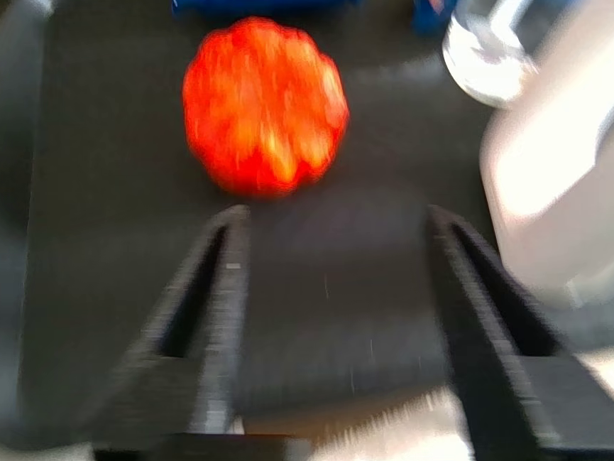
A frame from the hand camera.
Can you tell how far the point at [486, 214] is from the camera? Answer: about 25.4 cm
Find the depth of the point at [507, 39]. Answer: about 29.4 cm
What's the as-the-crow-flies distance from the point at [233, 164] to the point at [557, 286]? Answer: about 16.4 cm
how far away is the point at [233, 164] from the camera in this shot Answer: about 21.7 cm
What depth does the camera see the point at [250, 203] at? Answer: about 25.1 cm
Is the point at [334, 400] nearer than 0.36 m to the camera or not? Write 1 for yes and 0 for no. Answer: 1
